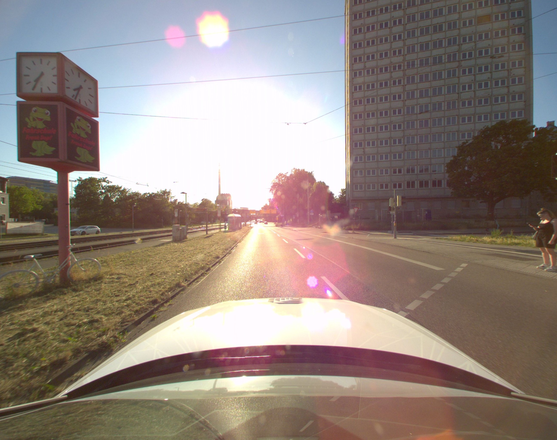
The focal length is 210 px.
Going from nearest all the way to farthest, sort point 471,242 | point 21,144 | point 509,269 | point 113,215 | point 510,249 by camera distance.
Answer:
point 21,144 → point 509,269 → point 510,249 → point 471,242 → point 113,215

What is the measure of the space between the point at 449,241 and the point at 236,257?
469 inches

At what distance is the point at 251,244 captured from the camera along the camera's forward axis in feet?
44.7

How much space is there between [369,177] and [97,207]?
68399 mm

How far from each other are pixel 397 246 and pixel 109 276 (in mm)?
11357

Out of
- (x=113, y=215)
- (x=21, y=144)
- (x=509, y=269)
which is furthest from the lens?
(x=113, y=215)

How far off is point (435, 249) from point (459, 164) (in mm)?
24822

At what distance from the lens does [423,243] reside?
10.9 metres

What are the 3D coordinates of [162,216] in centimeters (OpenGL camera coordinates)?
(-4435, 71, -7693)

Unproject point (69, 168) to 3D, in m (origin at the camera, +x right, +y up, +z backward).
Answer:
(-5.23, 1.22, -5.13)

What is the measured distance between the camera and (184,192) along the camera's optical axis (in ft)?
66.2

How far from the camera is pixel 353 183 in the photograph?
40.4 meters

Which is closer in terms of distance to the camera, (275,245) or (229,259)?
(229,259)

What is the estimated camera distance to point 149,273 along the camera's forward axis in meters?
6.00

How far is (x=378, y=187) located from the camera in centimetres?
3930

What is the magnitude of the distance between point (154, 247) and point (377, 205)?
3727 cm

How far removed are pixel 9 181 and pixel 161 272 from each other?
84409 millimetres

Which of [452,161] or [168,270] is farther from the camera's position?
[452,161]

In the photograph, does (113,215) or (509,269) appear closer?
(509,269)

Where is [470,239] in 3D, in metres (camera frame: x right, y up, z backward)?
(11.07, -1.21, -12.30)

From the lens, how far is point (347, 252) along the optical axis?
364 inches

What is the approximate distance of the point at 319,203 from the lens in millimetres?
44489

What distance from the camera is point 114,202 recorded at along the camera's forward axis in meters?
62.2
